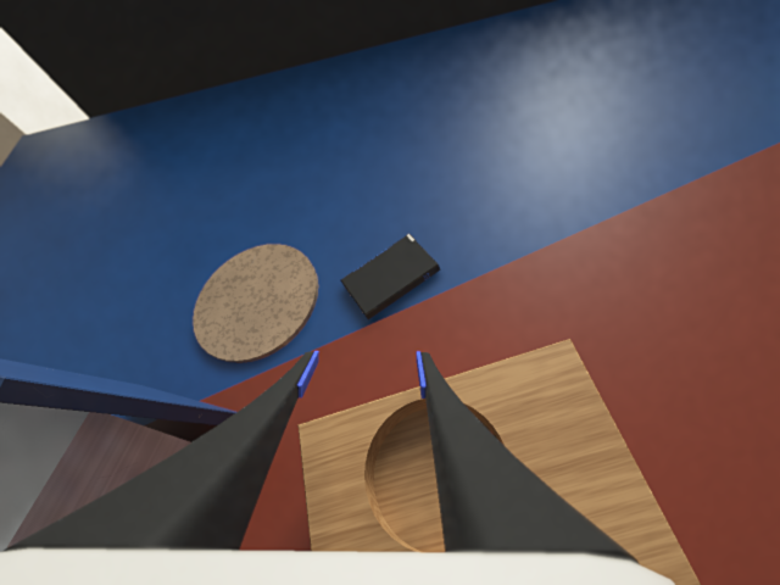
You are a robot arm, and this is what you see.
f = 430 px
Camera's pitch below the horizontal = 56°
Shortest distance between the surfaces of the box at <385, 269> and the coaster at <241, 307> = 17 mm
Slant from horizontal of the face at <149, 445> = 90°
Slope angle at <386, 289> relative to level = 1°
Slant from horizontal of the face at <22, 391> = 90°
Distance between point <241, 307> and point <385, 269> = 97 mm
